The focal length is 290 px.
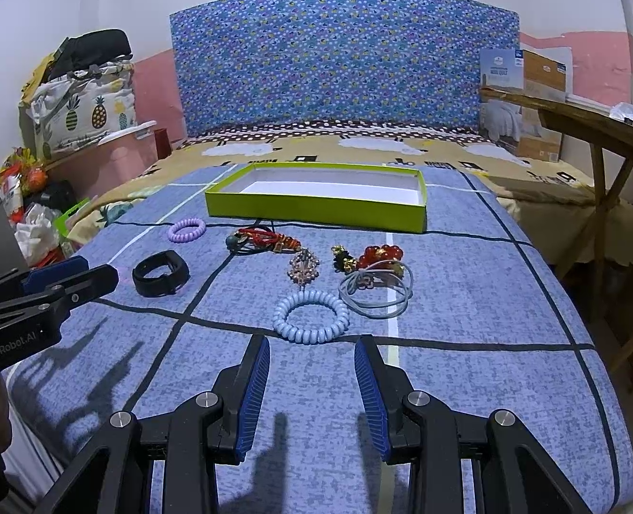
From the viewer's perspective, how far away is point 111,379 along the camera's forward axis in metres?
0.15

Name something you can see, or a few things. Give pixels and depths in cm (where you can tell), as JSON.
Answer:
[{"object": "black wristband", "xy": [160, 278], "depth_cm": 23.5}, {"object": "empty lime-green box", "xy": [312, 209], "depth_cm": 33.5}, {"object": "purple coil bracelet", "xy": [186, 229]}, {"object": "red bead bracelet", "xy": [376, 255]}, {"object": "light-blue coil bracelet", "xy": [310, 315]}]

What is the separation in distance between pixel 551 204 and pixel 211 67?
5.446ft

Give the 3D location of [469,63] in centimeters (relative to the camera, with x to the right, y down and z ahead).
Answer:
(82.6, -104.9, 117.0)

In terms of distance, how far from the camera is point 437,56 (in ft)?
3.89

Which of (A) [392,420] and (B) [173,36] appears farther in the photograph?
(B) [173,36]

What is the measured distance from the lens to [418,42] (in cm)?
115.9

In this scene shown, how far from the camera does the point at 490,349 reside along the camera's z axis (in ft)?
0.57

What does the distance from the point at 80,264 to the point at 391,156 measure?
35.57 inches

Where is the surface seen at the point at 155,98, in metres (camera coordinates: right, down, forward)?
(-0.948, -0.959, 1.371)

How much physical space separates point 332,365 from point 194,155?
1.12 m

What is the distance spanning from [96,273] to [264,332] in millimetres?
122

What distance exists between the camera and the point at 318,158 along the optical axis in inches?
35.07

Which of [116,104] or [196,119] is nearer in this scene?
[116,104]

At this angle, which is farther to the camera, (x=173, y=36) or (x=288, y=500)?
(x=173, y=36)

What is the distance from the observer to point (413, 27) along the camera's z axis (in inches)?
43.96

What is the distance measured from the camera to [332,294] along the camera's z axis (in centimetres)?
22.3

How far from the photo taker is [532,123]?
3.128 ft
